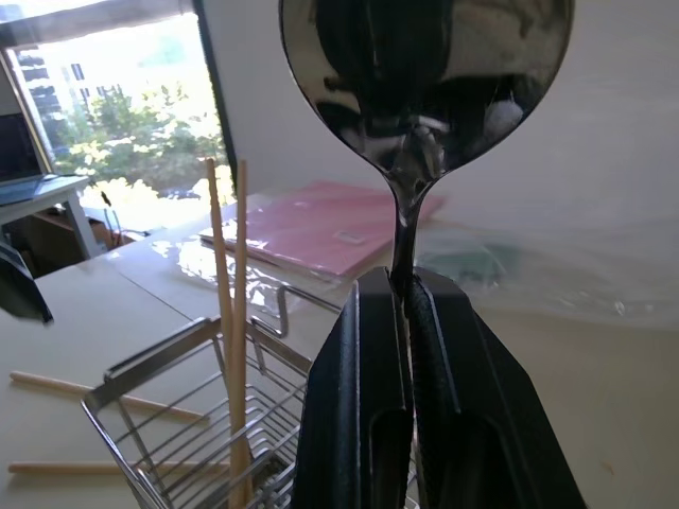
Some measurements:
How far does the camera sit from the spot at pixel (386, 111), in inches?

It's 3.8 inches away.

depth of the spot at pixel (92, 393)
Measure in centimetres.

Depth: 21.1 centimetres.

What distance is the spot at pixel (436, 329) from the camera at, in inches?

About 2.8 inches from the camera.

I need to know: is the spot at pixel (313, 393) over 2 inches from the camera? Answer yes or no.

Yes.

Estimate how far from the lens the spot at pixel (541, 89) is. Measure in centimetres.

9.0 centimetres from the camera.

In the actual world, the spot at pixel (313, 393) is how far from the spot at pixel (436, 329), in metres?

I get 0.023 metres.

